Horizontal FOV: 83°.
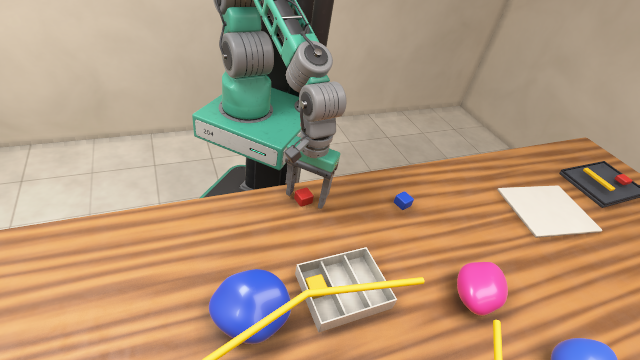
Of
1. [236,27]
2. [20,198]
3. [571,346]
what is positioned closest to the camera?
[571,346]

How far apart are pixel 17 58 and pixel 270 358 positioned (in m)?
1.904

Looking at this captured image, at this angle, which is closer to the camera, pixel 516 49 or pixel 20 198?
pixel 20 198

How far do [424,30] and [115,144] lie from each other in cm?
205.8

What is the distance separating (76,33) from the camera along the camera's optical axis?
1.710m

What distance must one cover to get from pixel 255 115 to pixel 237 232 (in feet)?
1.294

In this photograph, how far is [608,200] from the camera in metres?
1.085

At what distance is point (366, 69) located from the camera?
247.4 cm

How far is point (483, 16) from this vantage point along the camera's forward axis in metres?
2.552

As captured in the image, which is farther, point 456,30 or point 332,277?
point 456,30

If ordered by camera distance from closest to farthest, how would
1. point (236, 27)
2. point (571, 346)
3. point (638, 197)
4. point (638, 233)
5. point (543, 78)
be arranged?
point (571, 346), point (236, 27), point (638, 233), point (638, 197), point (543, 78)

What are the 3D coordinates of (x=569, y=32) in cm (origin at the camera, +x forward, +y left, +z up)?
(220.3, -150.7, 89.1)

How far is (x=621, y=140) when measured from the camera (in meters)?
2.035

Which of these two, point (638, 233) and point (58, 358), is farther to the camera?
point (638, 233)

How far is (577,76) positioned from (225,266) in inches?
94.90

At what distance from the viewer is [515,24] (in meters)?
2.517

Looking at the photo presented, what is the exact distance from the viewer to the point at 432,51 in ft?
8.488

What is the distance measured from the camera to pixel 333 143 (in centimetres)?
239.9

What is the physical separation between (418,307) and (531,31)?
2.417 m

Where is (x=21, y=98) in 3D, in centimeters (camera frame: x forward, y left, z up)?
(180.3, 147.5, 40.3)

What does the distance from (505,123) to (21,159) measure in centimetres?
304.3

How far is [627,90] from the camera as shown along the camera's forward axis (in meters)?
1.975

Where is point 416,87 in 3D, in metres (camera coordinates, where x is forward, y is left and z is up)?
(2.760, -0.730, 0.700)
